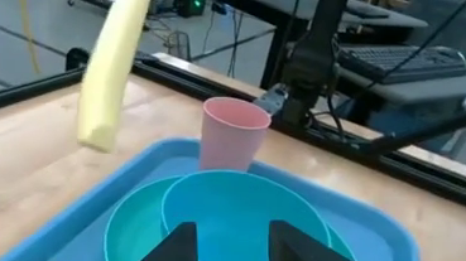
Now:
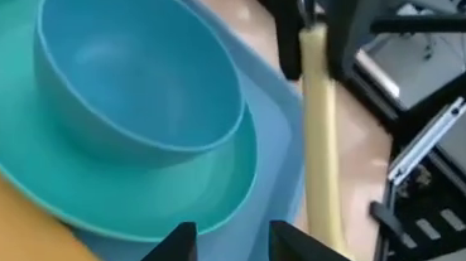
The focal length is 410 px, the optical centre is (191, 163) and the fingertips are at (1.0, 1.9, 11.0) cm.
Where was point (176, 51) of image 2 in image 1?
[261, 209]
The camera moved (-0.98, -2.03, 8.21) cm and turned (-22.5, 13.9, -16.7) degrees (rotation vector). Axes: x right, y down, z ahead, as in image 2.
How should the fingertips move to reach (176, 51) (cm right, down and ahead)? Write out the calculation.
Match in image 1: (261, 209)
Lens distortion: small
Without the rotation = (261, 209) rotated by (22.5, -13.9, 16.7) degrees = (169, 51)
Shift in x = 169 - 176 = -7 px, too small to triangulate
Depth by eye ≈ 33.8 cm
Right of the camera = (x - centre x) × depth / focal length = (176 - 191) × 33.8 / 410 = -1.2 cm
Down from the camera = (y - centre y) × depth / focal length = (51 - 163) × 33.8 / 410 = -9.2 cm
Offset = (right, down, depth) - fingertips = (-1.2, -9.2, 33.8) - (1.0, 1.9, 11.0) = (-2.2, -11.1, 22.8) cm
Between the fingers? no
